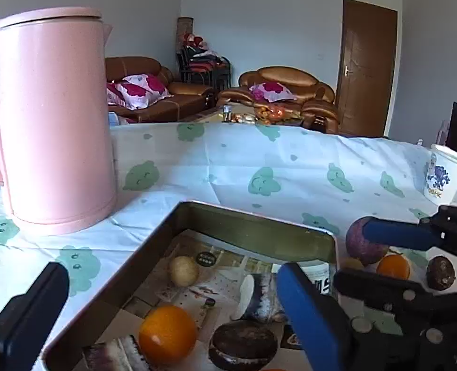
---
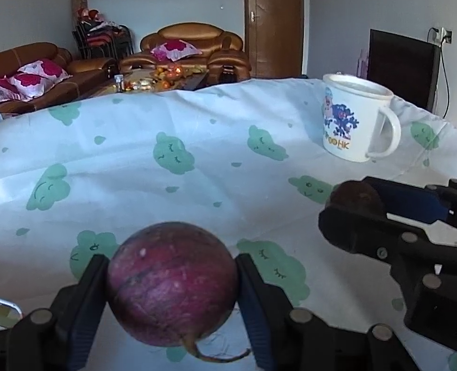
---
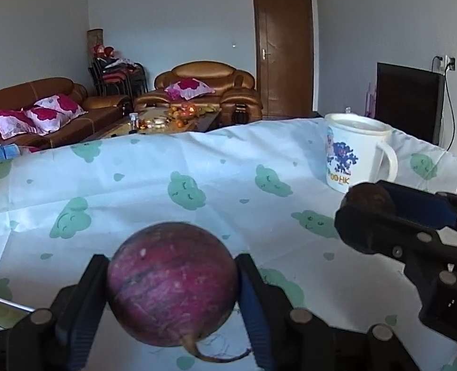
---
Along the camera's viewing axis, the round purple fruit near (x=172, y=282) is 8.9 centimeters out.
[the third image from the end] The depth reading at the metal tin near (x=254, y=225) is 26.6 centimeters.
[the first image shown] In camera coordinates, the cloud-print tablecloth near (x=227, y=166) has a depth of 43.1 centimeters.
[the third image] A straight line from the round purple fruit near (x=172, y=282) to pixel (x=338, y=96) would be 374.0 centimeters long.
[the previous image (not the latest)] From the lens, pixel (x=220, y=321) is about 9.6 centimeters away.
